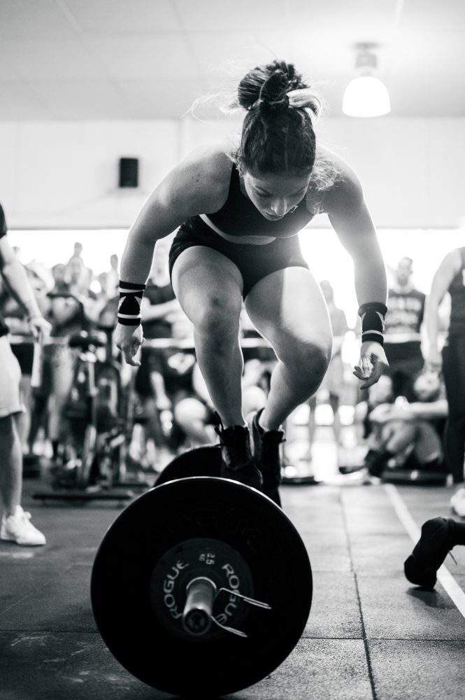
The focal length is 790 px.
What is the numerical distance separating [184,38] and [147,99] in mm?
1579

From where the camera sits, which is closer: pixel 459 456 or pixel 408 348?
pixel 459 456

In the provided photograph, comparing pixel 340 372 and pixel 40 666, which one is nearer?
pixel 40 666

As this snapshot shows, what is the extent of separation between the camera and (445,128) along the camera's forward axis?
7.93 m

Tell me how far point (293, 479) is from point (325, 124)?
373 cm

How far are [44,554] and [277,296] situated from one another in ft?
5.08

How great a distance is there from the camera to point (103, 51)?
6191mm

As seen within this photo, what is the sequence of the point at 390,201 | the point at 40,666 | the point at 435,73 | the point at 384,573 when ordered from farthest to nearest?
the point at 390,201
the point at 435,73
the point at 384,573
the point at 40,666

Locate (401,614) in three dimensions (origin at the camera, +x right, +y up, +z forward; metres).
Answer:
(0.45, -0.71, 2.11)

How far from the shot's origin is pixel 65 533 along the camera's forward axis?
355 cm

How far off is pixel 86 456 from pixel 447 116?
522 centimetres

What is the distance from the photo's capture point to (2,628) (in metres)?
1.95

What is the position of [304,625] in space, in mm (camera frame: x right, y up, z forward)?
(136, -518, 1486)

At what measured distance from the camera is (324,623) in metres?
2.03

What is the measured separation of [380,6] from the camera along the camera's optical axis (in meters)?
5.27

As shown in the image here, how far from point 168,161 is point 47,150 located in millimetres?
1282

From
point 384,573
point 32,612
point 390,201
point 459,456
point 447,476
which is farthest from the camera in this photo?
point 390,201

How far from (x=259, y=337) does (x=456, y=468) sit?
2.23 metres

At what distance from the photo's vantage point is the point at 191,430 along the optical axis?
5.55 meters

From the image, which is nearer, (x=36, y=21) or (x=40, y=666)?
(x=40, y=666)

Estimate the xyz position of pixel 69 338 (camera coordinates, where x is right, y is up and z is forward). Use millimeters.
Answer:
(-984, 70, 4766)

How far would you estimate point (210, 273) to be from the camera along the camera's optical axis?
1960mm

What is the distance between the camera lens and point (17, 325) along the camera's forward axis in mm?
6168
